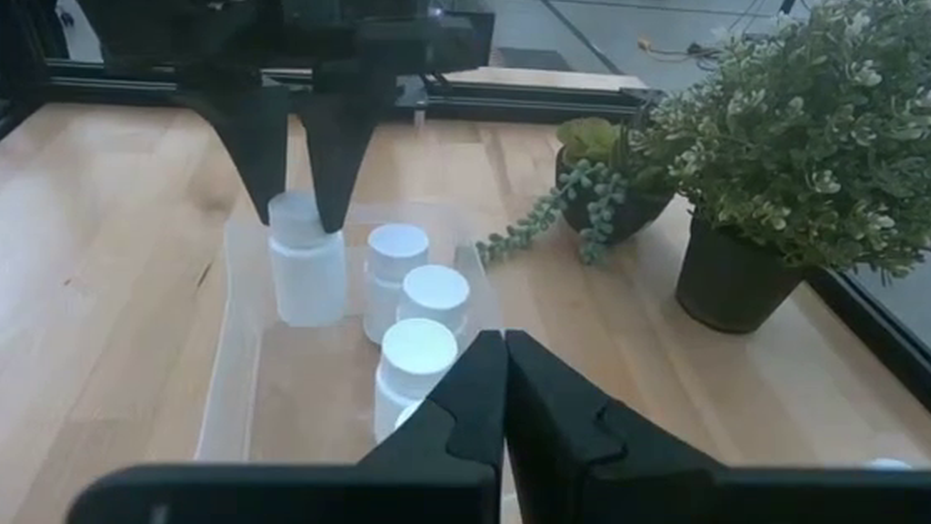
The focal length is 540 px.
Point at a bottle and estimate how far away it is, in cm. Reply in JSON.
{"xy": [307, 252], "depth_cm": 27.8}
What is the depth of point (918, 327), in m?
0.381
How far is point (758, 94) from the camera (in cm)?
26.3
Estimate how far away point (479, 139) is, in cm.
60.3
